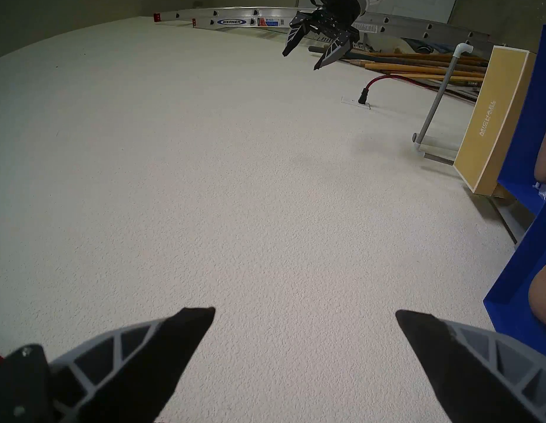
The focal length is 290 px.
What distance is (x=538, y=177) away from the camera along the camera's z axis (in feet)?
1.375

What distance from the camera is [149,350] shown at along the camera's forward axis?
78 millimetres

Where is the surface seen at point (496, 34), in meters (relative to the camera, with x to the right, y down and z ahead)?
(1.960, -1.648, 2.139)

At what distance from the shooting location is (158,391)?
7.6 centimetres

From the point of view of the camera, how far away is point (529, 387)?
47 millimetres

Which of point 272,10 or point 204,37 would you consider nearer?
point 204,37

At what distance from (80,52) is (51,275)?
1422 mm

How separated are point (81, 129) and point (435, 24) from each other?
220.5 centimetres

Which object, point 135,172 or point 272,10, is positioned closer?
point 135,172

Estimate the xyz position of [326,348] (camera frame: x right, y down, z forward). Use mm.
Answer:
(61, 158, 312)

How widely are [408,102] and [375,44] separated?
10.204ft

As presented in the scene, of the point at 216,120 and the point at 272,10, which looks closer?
the point at 216,120

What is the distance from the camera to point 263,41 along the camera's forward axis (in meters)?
1.928

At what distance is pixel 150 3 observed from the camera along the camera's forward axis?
259.8 cm

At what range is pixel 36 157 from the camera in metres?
0.558

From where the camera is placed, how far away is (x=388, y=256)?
444mm

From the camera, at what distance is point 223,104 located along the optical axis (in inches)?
34.50

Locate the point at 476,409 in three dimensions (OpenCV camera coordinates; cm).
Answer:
(4.9, 4.8, 5.4)

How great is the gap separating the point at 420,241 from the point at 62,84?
117.0 centimetres

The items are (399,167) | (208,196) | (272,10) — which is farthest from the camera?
(272,10)

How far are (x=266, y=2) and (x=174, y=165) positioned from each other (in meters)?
4.300

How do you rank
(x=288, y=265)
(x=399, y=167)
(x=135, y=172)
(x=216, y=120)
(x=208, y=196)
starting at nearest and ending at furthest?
1. (x=288, y=265)
2. (x=208, y=196)
3. (x=135, y=172)
4. (x=399, y=167)
5. (x=216, y=120)

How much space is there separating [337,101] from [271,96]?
26.0 centimetres
